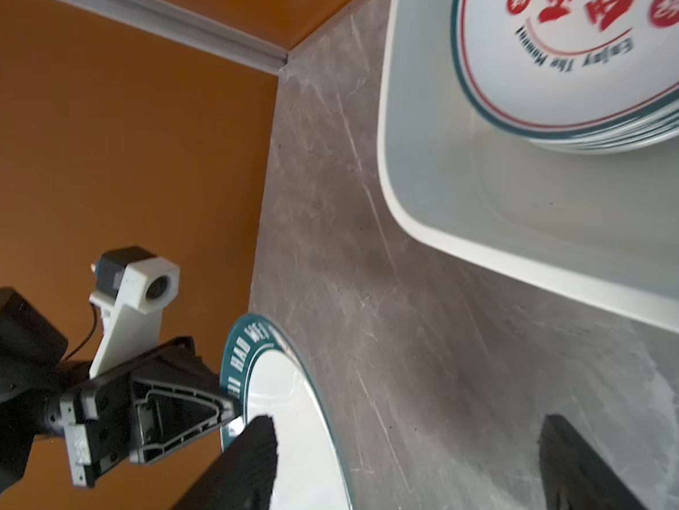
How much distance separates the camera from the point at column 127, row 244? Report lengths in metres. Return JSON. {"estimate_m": 0.750}
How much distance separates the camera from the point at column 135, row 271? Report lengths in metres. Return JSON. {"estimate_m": 0.311}
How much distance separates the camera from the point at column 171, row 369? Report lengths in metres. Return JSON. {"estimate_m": 0.329}
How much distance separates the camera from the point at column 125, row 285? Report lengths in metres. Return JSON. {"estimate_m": 0.314}
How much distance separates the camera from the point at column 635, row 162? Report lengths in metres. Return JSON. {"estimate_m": 0.185}
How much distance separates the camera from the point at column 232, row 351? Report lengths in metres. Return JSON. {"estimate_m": 0.290}
